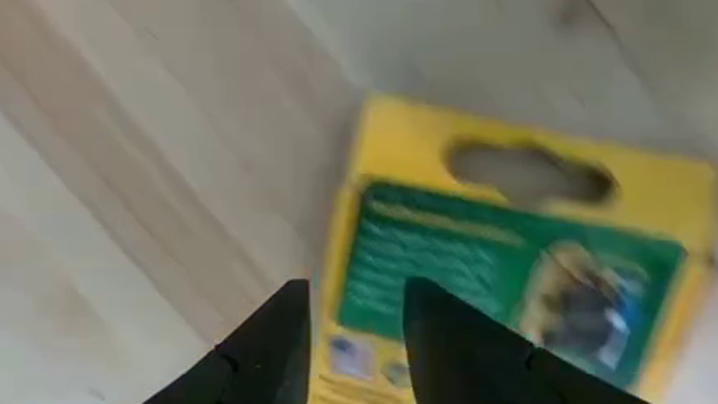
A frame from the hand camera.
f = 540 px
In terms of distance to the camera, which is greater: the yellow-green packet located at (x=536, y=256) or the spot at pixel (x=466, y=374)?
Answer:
The yellow-green packet located at (x=536, y=256)
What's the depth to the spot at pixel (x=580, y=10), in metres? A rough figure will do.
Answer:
0.11 metres
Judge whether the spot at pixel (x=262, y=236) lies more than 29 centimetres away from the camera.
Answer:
No
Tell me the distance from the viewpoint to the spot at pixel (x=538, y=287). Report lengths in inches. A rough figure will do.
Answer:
4 inches
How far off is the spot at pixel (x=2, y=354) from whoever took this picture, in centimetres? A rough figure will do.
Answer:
15 centimetres
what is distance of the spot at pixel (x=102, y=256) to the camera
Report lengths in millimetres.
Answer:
139 millimetres
